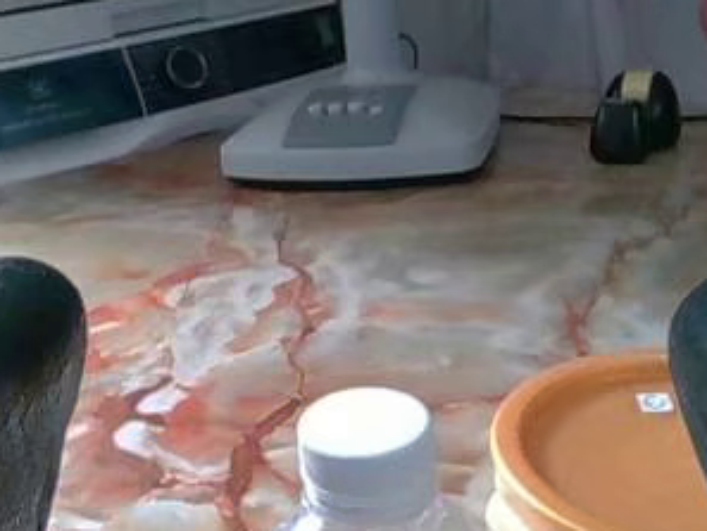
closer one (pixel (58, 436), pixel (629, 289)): pixel (58, 436)
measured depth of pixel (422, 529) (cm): 21
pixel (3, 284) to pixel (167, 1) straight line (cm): 111
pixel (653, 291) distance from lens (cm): 57
